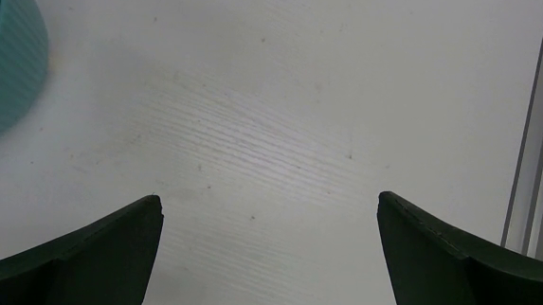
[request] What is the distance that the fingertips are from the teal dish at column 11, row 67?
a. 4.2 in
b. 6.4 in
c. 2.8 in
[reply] b. 6.4 in
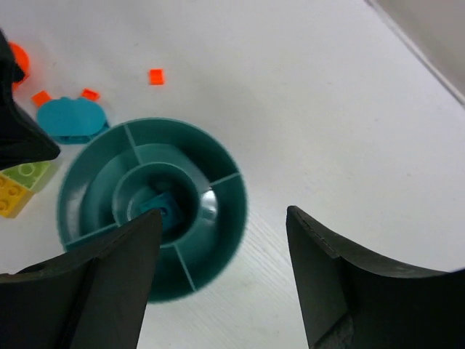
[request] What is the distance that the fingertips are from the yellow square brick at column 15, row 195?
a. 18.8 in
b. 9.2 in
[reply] b. 9.2 in
